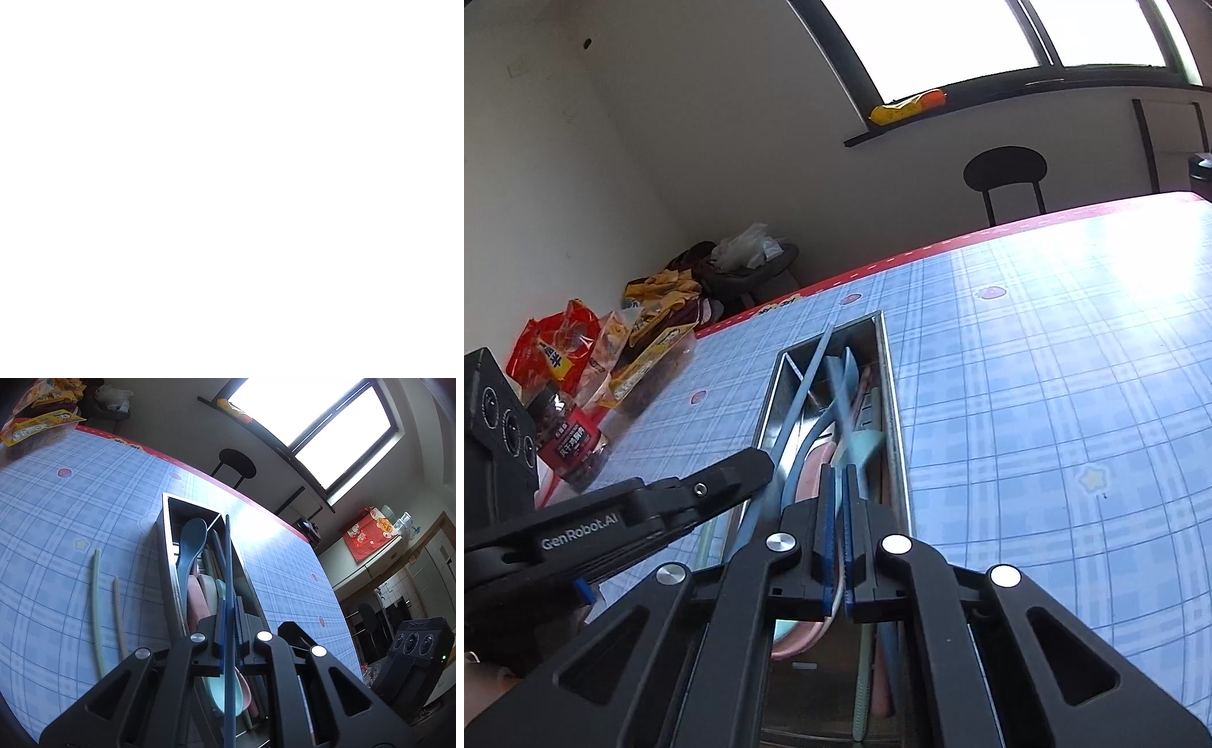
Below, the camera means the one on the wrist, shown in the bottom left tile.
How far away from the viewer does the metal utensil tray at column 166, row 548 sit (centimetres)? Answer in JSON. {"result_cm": 15.2}
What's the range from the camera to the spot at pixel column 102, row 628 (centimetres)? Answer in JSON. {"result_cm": 10.8}
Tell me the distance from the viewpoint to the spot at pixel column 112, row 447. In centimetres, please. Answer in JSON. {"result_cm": 24.7}
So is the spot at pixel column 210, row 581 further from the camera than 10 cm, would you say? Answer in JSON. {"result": true}
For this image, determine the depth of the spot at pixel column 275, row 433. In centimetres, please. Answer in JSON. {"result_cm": 102.4}
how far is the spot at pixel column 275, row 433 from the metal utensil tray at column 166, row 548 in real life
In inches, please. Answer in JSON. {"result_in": 53.1}
